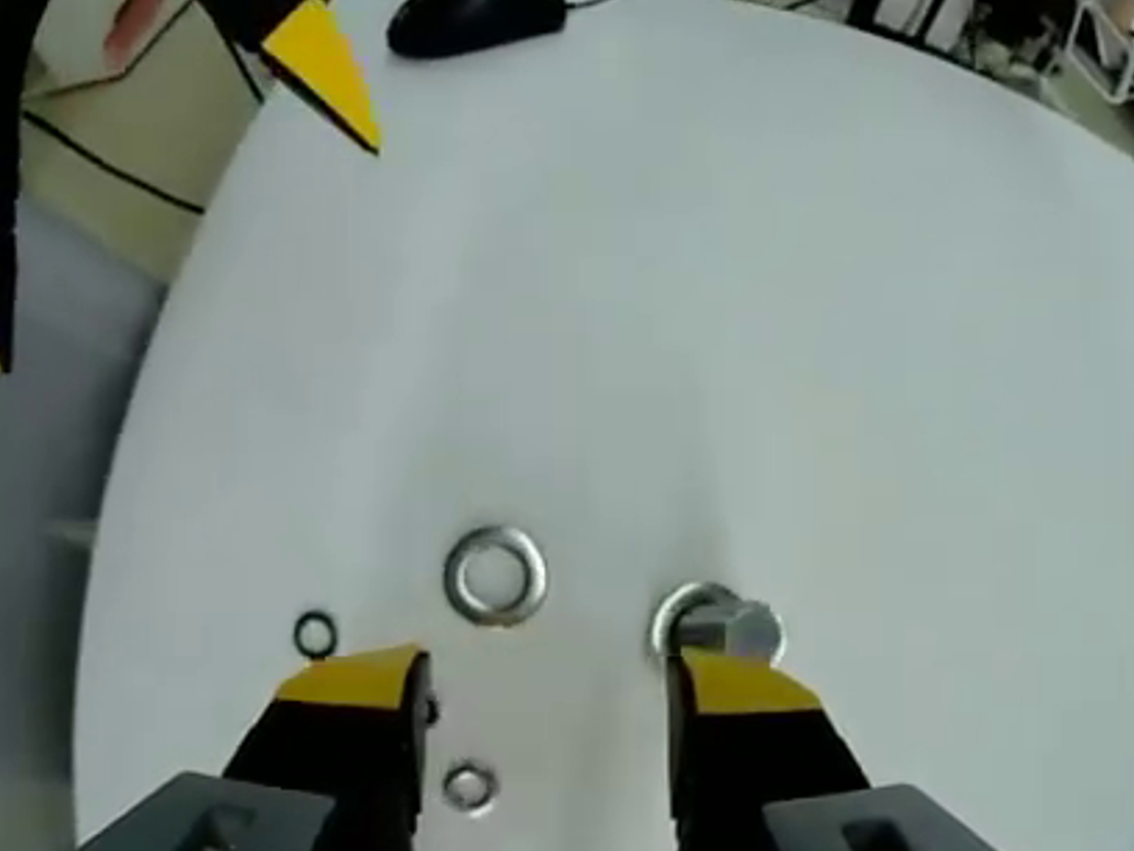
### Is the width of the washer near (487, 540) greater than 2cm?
Yep

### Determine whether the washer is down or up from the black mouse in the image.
Down

